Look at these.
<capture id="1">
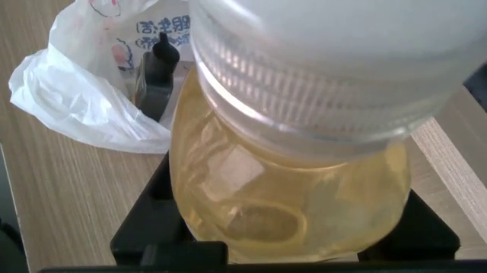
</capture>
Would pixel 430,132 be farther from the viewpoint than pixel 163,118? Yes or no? No.
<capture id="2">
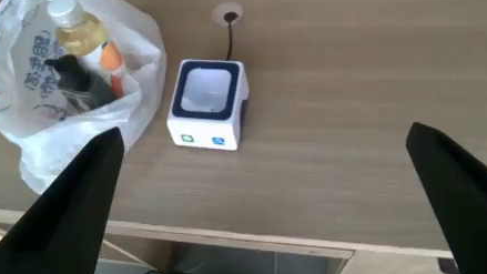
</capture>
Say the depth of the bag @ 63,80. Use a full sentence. The camera is separated from the bag @ 63,80 by 47.1 cm.
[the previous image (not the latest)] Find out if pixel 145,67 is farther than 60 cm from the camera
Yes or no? No.
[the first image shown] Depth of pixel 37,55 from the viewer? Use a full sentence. The camera depth at pixel 37,55 is 26.3 cm.
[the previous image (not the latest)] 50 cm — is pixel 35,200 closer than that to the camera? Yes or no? Yes.
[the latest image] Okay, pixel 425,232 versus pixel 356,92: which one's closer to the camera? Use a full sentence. Between pixel 425,232 and pixel 356,92, the one more in the foreground is pixel 425,232.
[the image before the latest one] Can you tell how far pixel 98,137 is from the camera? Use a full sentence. The distance from the camera to pixel 98,137 is 28.4 cm.
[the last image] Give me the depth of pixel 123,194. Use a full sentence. Along the camera's viewing axis, pixel 123,194 is 50.1 cm out.
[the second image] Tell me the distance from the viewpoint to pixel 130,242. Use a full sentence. The depth of pixel 130,242 is 88.9 cm.
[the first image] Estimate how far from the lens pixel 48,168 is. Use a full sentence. From where the picture was taken, pixel 48,168 is about 27.9 cm away.
